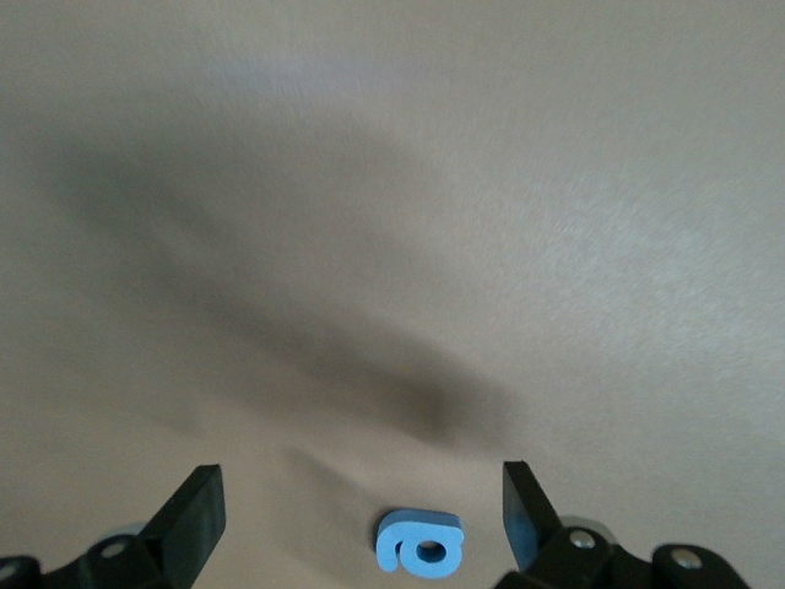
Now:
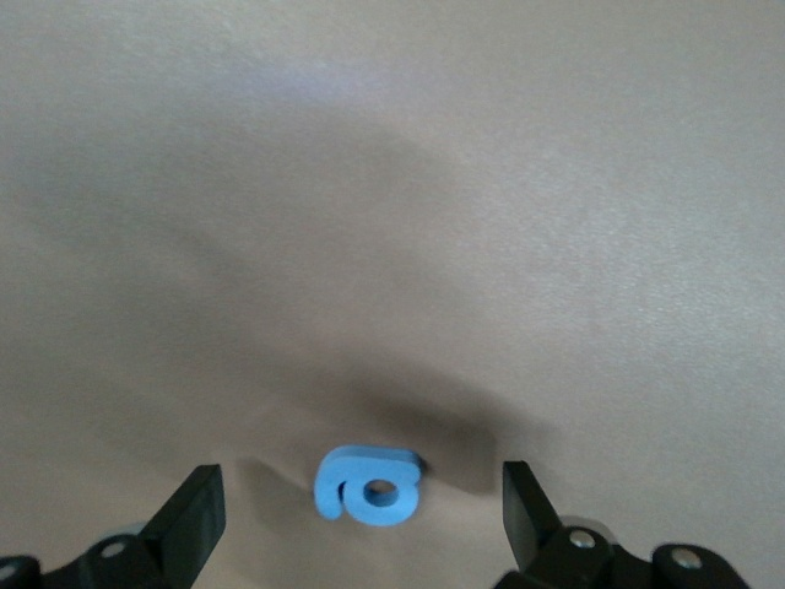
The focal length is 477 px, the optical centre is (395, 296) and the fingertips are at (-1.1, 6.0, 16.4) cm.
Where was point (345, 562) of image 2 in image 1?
out of view
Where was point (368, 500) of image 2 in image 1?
[420, 557]
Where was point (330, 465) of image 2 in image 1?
[389, 528]
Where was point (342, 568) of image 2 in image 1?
out of view
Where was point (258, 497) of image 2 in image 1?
[329, 557]
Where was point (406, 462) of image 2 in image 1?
[452, 527]
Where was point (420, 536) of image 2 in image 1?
[460, 584]
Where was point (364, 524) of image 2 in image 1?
[417, 576]
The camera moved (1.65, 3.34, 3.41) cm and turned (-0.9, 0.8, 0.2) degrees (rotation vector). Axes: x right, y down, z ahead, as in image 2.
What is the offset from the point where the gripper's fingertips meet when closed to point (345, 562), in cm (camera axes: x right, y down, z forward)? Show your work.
Same point in image 1: out of view, so can't triangulate
Estimated depth ~ 16.4 cm
Right of the camera ~ -1.7 cm
Down from the camera ~ 9.3 cm
From the fingertips = (right, down, depth) - fingertips = (-1.7, 9.3, 16.4) - (-1.1, 6.0, 16.4) = (-0.6, 3.3, 0.0) cm
Between the fingers? no
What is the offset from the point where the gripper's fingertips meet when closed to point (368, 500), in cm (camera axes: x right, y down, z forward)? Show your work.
Same point in image 1: (420, 557)
Lens distortion: small
With the camera's turn undone = (420, 557) rotated by (0.9, -0.8, -0.2) degrees = (414, 547)
Disparity in y = 547 - 500 = 47 px
Pixels from centre = 547 - 296 = 251 px
Depth = (focal length * move down - pixels from centre * move ahead) / disparity = (477 * 3.34 - 251 * 3.41) / 47 = (1593.18 - 855.91) / 47 = 737.27 / 47 = 15.7 cm
Right of the camera = (x - centre x) * depth / focal length = (368 - 395) * 15.7 / 477 = -0.9 cm
Down from the camera = (y - centre y) * depth / focal length = (500 - 296) * 15.7 / 477 = 6.7 cm
From the fingertips = (right, down, depth) - fingertips = (-0.9, 6.7, 15.7) - (-1.1, 6.0, 16.4) = (0.2, 0.7, -0.7) cm
Between the fingers? yes
